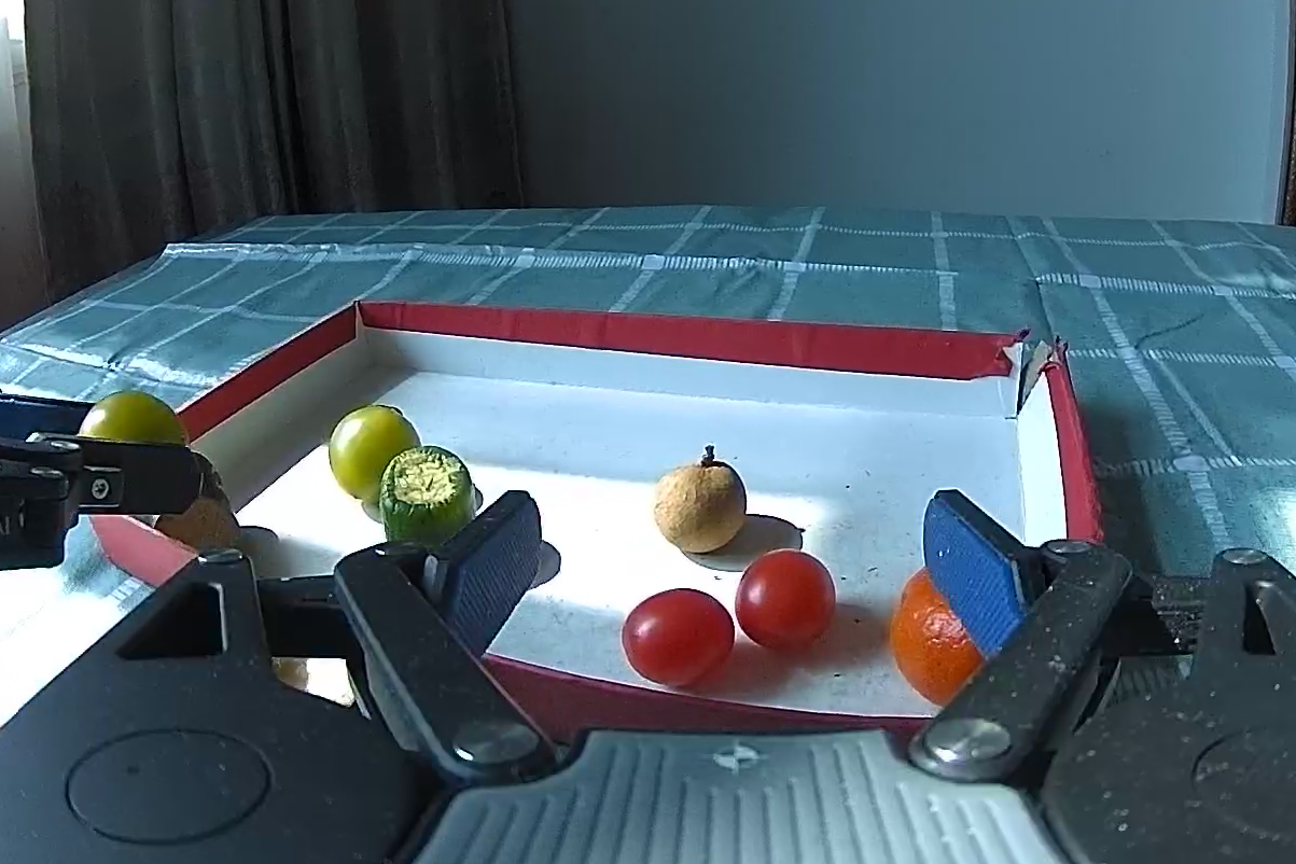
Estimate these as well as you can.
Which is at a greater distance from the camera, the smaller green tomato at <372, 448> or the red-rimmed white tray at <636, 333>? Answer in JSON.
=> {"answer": "red-rimmed white tray"}
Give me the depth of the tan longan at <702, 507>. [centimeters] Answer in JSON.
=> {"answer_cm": 23.6}
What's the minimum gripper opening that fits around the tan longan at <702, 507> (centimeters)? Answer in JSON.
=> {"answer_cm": 2.9}
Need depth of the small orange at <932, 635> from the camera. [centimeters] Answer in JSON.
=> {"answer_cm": 17.2}
